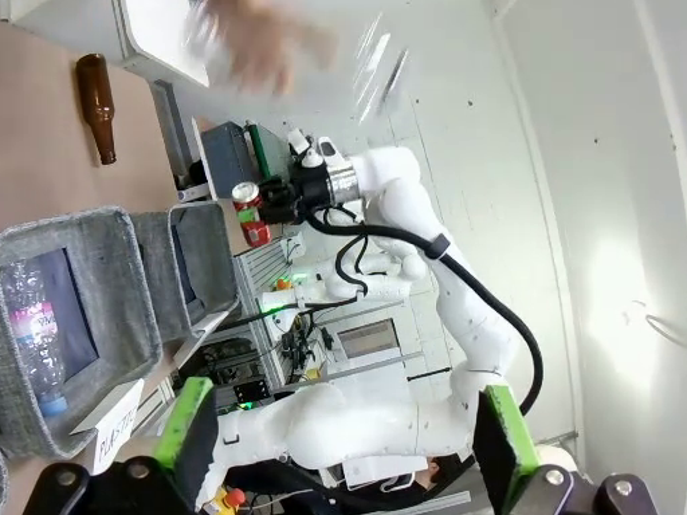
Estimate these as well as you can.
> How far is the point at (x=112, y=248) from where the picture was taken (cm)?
60.5 cm
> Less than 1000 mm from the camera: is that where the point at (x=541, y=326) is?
No
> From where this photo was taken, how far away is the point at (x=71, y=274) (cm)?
58.3 cm
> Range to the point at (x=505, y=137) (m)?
3.234 m
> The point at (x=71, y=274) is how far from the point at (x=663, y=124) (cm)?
231.1 cm
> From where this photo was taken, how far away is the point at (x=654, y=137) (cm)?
194.2 cm
